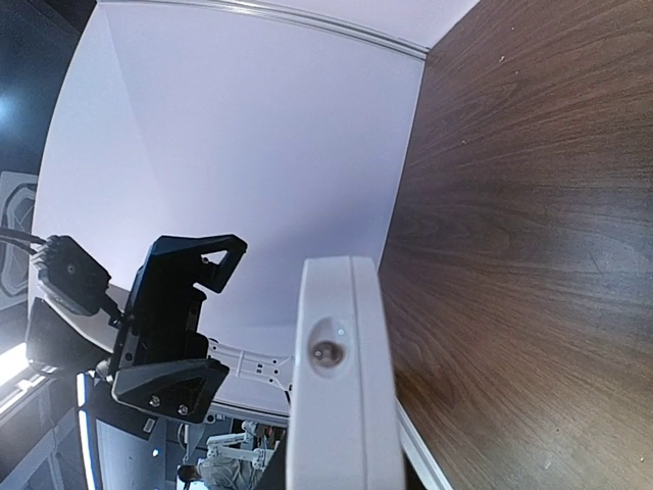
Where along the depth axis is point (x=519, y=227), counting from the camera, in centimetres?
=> That's 32.0 cm.
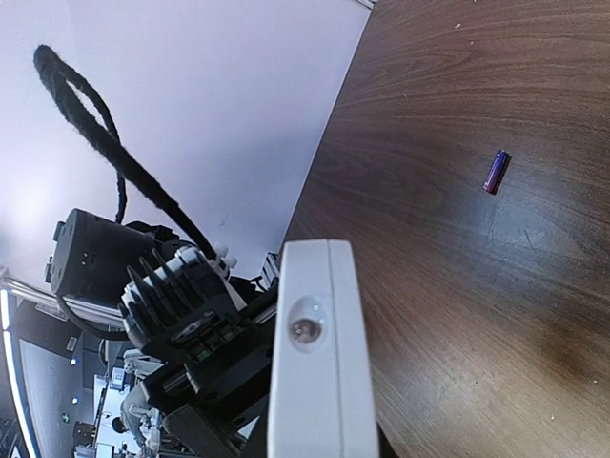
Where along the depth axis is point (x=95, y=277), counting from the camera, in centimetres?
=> That's 15.7 cm.
